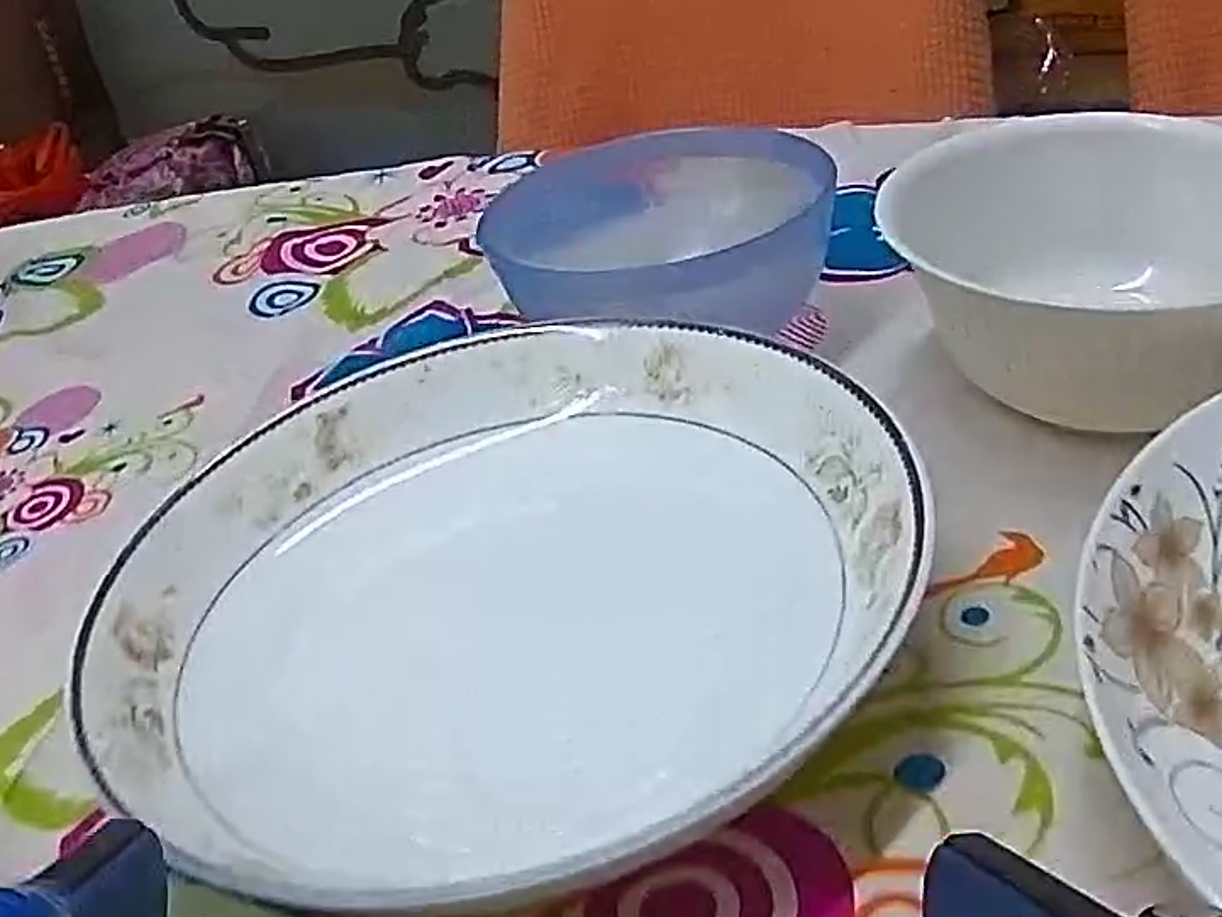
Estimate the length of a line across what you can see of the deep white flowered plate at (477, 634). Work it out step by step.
True span ≈ 16.9 cm
Edges: (97, 780), (914, 457)
Span in pixels = √((914 - 97)² + (780 - 457)²) = 879 px
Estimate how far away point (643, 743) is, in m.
0.238
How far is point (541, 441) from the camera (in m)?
0.311
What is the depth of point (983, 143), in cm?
31.8
